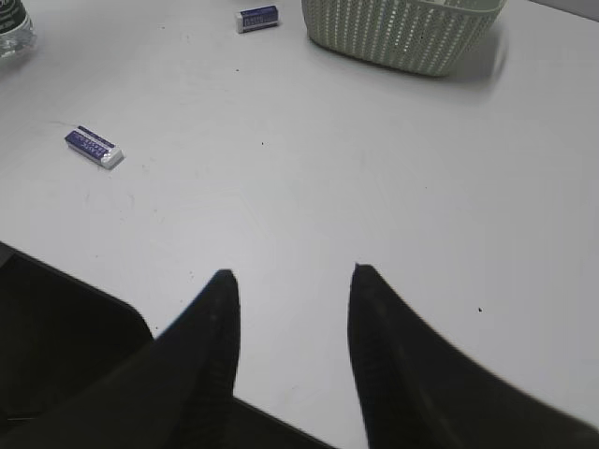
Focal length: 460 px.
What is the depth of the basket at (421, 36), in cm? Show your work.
True size ≈ 17.6 cm
Edges: (311, 37), (480, 37)
Apparent size = 480 − 311 = 169 px
Distance = focal length × true size / apparent size = 460 × 17.6 / 169 = 47.9 cm
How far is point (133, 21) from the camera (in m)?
0.521
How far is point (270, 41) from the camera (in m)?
0.520
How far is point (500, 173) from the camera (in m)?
0.435
